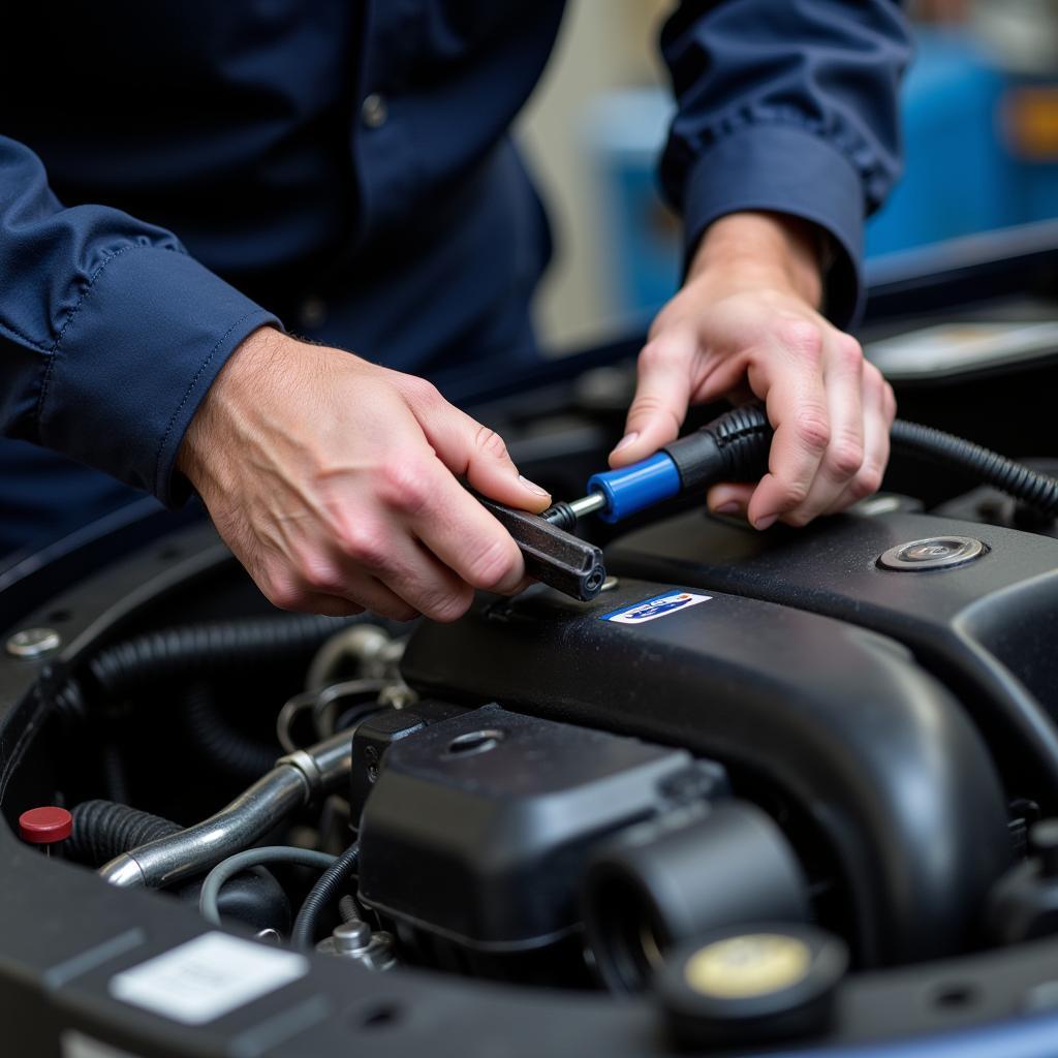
Which is farther away in this picture, the black plastic engine cover @ (766,735) or the corrugated black hose @ (196,655)?
Answer: corrugated black hose
What's the 3D distance the surface at (113,899) to the shirt cuff @ (141,364), in cm? Just the number.
Answer: 30.1
What's the length of the vector from the oil filler cap @ (751,984) to the metal pipe @ (237,818), in cm? Just the number.
Answer: 31.9
The air intake box @ (505,823) is how far from the surface at (1041,404), in cm? Just the number.
Answer: 59.6
For this image, is the shirt cuff @ (141,364) less than 50 cm away from the camera?
Answer: no
What distance is the air intake box from the camera at, in cm? Just the number.
Answer: 80.8
